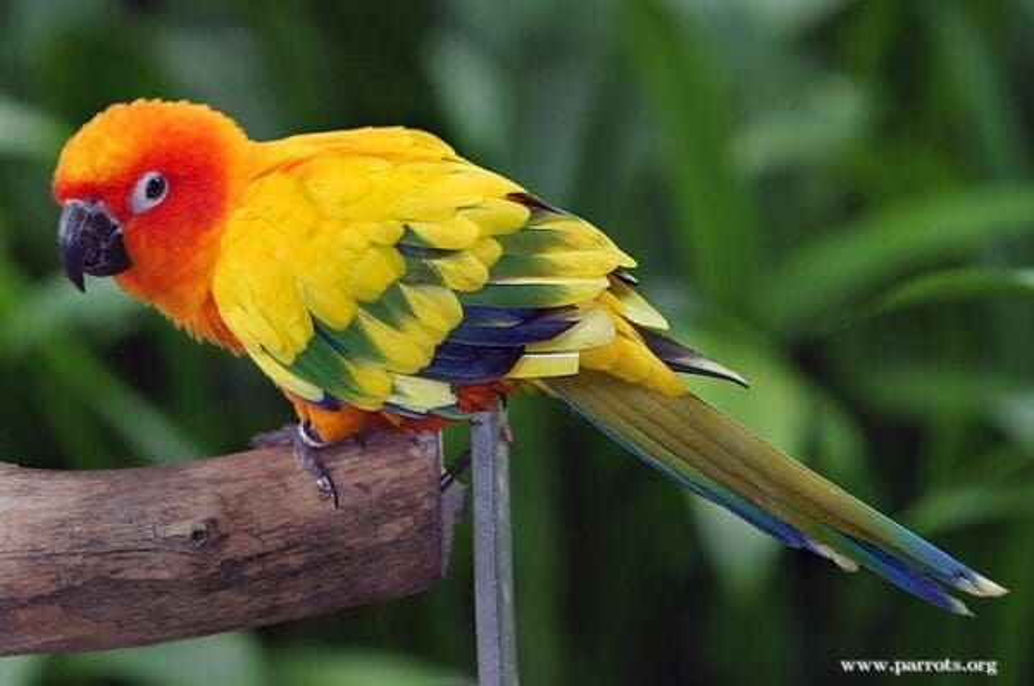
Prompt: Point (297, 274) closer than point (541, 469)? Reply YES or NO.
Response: YES.

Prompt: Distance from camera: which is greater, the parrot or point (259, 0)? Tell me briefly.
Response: Point (259, 0) sits farther back.

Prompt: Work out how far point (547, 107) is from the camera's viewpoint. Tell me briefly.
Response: Point (547, 107) sits about 94.9 cm away.

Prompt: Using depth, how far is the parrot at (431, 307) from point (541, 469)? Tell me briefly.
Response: About 27.7 cm, straight-line.

